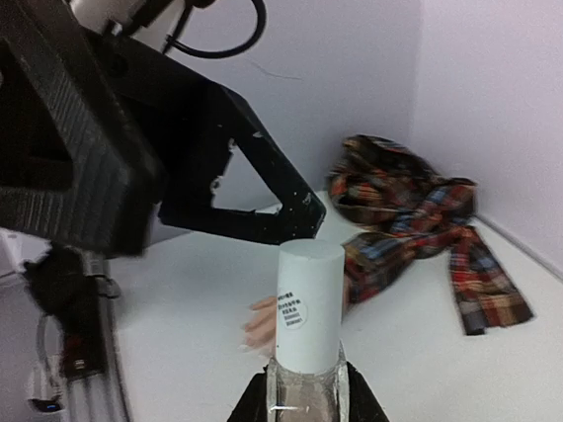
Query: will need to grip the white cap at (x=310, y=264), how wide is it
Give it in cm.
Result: about 1.5 cm
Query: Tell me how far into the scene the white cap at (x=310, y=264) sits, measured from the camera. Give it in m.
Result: about 0.074 m
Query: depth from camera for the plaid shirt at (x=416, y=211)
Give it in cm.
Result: about 60.4 cm
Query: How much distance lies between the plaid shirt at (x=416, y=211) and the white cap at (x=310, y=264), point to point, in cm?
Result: about 56.6 cm
